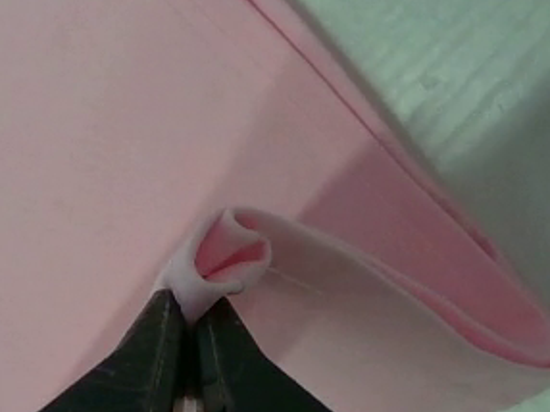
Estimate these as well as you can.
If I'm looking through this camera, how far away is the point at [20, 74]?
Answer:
Approximately 9.3 inches.
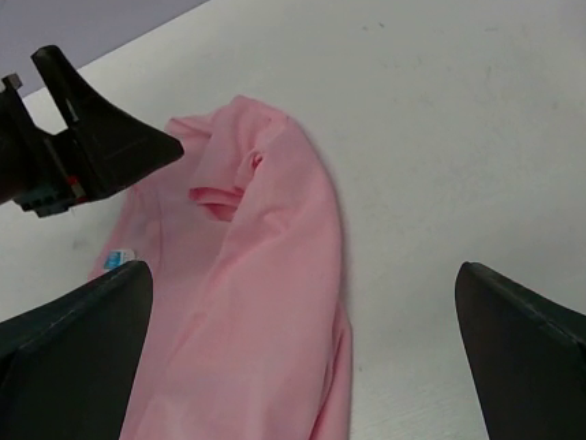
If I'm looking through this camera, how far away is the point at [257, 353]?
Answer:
Approximately 15.9 inches.
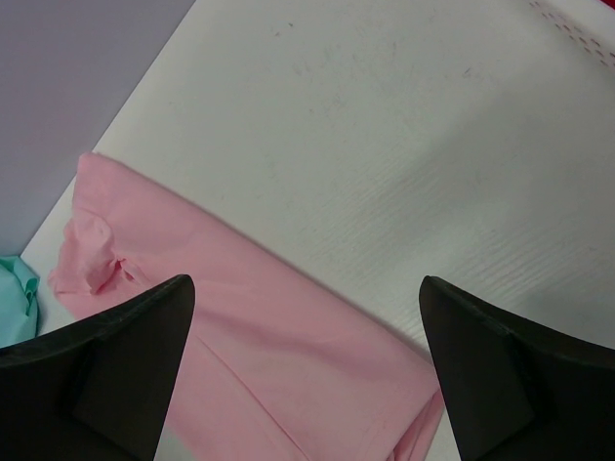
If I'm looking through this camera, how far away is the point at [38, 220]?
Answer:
Approximately 26.7 inches.
